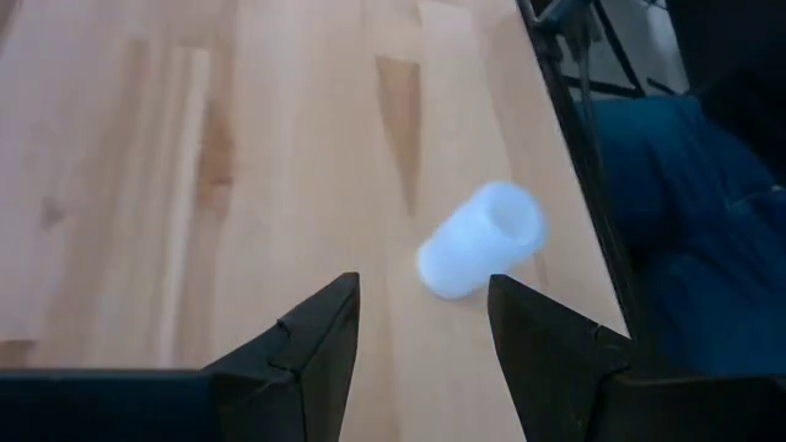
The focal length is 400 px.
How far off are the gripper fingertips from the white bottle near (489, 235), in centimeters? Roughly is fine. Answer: 5 cm.
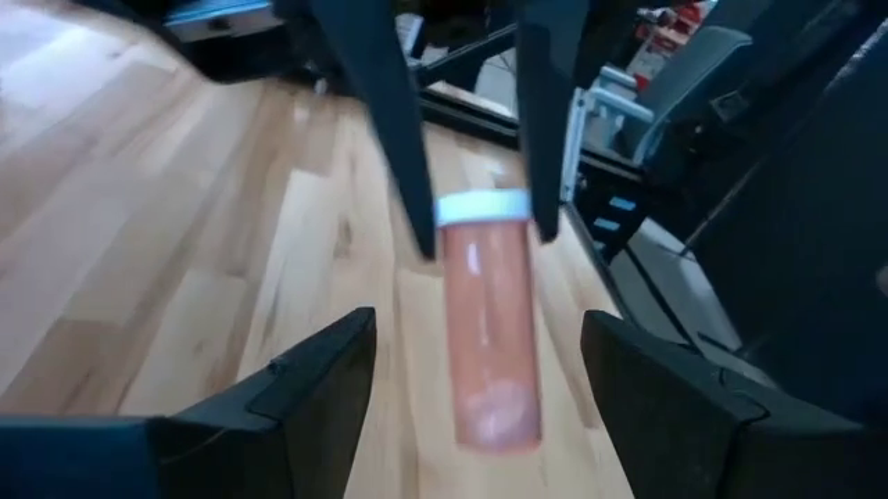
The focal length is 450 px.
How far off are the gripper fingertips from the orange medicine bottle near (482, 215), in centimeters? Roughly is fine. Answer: 3 cm.
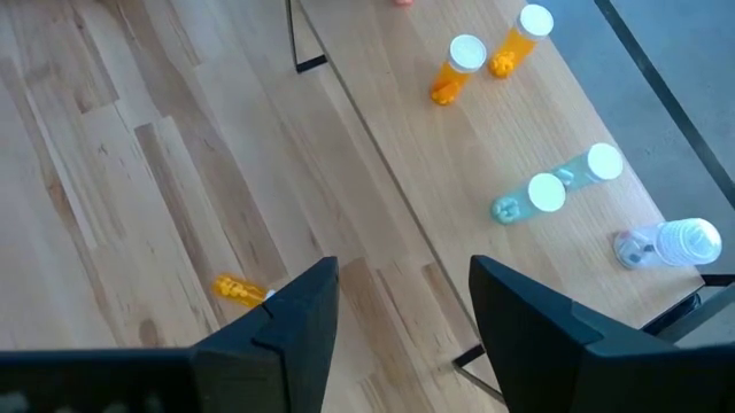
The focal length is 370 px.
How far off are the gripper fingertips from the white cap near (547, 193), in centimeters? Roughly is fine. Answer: 17 cm.
